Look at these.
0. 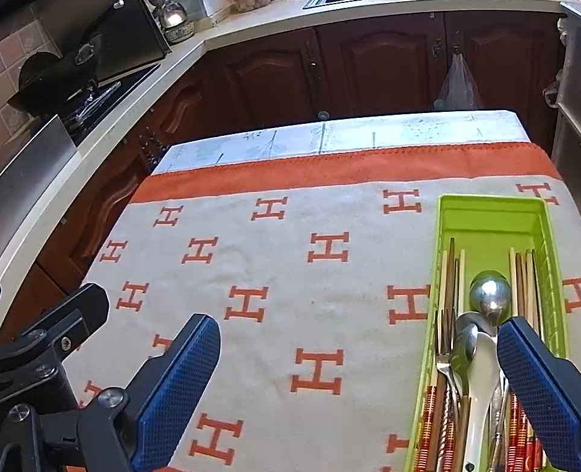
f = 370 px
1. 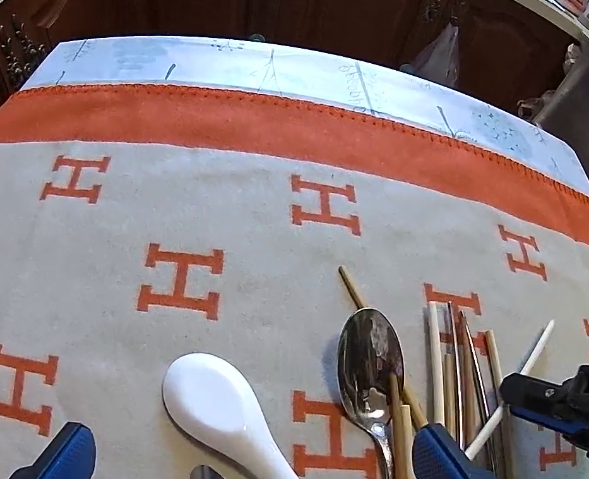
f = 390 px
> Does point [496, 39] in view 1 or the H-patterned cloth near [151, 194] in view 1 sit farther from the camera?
point [496, 39] in view 1
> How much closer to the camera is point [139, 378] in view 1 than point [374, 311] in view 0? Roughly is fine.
20 centimeters
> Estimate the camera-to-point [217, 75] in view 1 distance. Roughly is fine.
about 34 centimeters
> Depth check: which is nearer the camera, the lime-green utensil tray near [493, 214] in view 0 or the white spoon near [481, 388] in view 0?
the white spoon
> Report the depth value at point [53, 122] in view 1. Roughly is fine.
about 27 centimeters
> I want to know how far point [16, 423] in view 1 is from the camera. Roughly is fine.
about 15 centimeters
